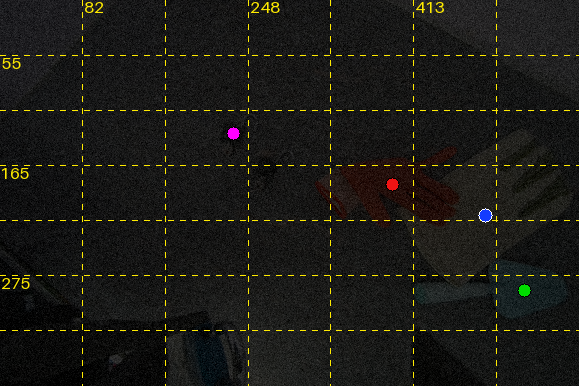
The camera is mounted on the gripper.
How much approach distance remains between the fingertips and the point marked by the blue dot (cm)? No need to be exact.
27 cm
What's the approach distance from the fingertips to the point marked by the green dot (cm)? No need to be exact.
20 cm
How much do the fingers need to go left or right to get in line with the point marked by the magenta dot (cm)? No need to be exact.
Left: 9 cm
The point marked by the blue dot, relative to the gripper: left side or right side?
Right
